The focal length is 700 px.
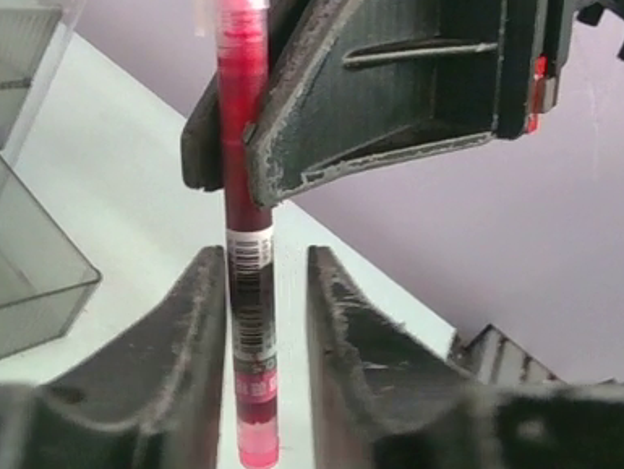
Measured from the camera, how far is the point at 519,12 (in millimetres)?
169

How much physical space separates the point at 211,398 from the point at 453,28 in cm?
12.6

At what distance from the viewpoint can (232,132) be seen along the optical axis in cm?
13.0

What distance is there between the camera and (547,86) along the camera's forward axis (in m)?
0.179

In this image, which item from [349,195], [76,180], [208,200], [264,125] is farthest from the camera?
[349,195]

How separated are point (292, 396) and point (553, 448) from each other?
18.55 inches

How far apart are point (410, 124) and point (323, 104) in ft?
0.128

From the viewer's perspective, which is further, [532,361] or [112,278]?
[532,361]

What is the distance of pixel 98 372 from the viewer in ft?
0.275

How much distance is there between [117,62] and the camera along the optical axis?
2.538ft

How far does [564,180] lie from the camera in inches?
26.03

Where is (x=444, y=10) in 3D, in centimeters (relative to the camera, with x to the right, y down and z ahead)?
(3.3, -5.6, 17.2)

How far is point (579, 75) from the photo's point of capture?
2.055 feet

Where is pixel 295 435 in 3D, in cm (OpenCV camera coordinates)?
(-1.1, 13.0, 46.6)

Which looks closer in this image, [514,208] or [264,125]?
[264,125]

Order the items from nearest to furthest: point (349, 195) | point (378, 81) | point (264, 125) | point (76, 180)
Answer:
point (264, 125) < point (378, 81) < point (76, 180) < point (349, 195)

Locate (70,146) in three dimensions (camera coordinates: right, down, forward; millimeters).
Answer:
(-202, -73, 568)

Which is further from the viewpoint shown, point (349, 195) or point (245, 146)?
point (349, 195)

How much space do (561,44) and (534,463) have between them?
0.552 ft

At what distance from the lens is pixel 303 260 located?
2.088 feet

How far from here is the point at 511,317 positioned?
0.721 meters

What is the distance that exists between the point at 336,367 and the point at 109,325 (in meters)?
0.387
